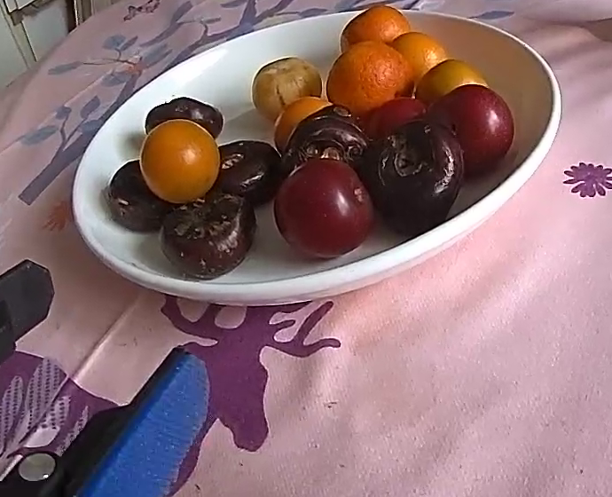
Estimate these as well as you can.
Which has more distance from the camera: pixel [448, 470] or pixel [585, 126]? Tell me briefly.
Pixel [585, 126].
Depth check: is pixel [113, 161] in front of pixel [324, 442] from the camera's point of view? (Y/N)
N
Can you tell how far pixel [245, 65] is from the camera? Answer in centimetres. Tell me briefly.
Roughly 36.3 cm from the viewpoint.
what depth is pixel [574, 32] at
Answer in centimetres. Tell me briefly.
33.4 cm or so.
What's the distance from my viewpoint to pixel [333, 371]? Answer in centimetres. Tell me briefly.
19.8 cm from the camera.
